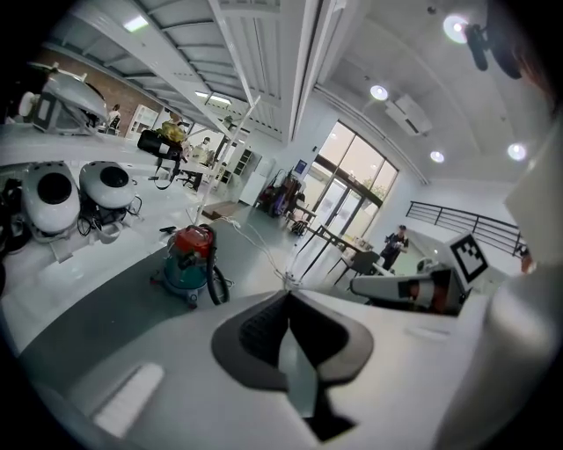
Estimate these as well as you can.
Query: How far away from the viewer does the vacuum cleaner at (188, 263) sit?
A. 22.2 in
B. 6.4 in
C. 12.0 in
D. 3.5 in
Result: A
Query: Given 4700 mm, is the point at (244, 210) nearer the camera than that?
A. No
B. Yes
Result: B
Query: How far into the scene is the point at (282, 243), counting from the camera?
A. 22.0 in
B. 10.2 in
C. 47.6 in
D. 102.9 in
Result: D
